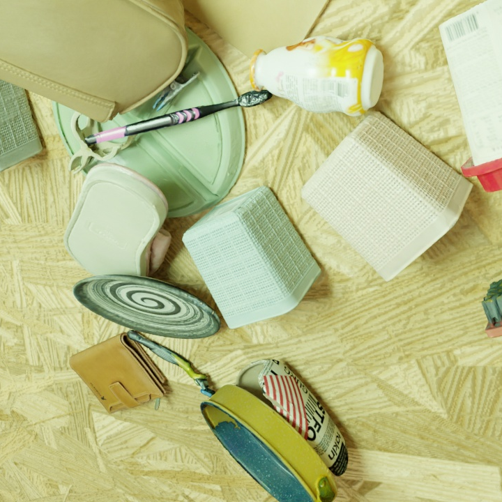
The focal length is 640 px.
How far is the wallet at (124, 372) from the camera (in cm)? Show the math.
Edges: (96, 344), (143, 403)
Actual span ≈ 10.8 cm
Span in pixels = √((143 - 96)² + (403 - 344)²) = 75 px
Distance = focal length × actual span / span in pixels = 640 × 10.8 / 75 = 92.2 cm
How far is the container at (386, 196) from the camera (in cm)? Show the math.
Edges: (339, 144), (436, 241)
Actual span ≈ 12.0 cm
Span in pixels = √((436 - 339)² + (241 - 144)²) = 137 px
Distance = focal length × actual span / span in pixels = 640 × 12.0 / 137 = 56.1 cm
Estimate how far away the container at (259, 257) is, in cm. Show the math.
Edges: (224, 203), (283, 314)
Actual span ≈ 13.0 cm
Span in pixels = √((283 - 224)² + (314 - 203)²) = 126 px
Distance = focal length × actual span / span in pixels = 640 × 13.0 / 126 = 66.0 cm
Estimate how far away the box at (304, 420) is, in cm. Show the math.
Edges: (244, 367), (348, 463)
Actual span ≈ 17.0 cm
Span in pixels = √((348 - 244)² + (463 - 367)²) = 142 px
Distance = focal length × actual span / span in pixels = 640 × 17.0 / 142 = 76.6 cm
